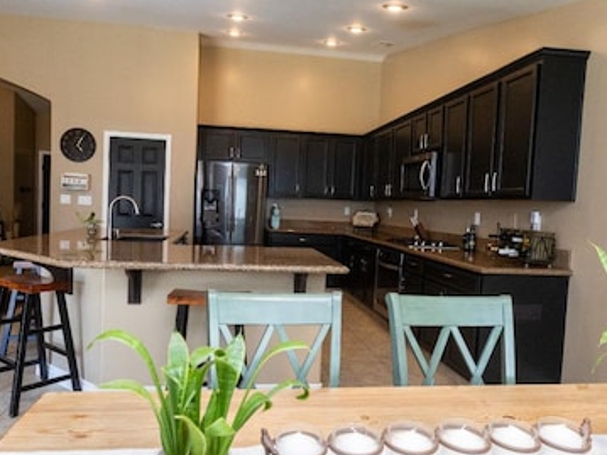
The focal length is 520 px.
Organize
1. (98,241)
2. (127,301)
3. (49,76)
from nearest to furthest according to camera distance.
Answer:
(127,301) → (98,241) → (49,76)

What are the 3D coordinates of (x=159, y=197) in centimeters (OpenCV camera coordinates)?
(-162, -34, 587)

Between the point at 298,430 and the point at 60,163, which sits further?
the point at 60,163

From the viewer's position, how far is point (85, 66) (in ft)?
18.5

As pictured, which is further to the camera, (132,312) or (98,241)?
(98,241)

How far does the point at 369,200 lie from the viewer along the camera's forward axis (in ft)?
22.6

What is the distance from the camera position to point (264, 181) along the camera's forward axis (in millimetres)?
6158

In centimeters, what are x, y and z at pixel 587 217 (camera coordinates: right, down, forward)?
(189, -7, 350)

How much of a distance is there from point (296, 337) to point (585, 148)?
7.56ft

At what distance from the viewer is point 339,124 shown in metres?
7.02

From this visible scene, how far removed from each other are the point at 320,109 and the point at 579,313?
4372 millimetres

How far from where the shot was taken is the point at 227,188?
19.9 feet

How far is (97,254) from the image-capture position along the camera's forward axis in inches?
115

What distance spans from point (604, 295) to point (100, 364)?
3137mm

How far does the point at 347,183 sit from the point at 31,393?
4.55m

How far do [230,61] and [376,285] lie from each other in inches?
133

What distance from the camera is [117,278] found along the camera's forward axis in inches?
119

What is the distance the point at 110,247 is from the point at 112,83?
308 centimetres

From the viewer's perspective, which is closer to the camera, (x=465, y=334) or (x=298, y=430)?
(x=298, y=430)

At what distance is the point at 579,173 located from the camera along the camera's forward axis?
3.57 metres

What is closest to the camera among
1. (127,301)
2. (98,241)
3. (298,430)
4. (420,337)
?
(298,430)

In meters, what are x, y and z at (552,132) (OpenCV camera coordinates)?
(1.65, -0.63, 3.49)

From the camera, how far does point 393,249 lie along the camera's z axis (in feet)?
16.2
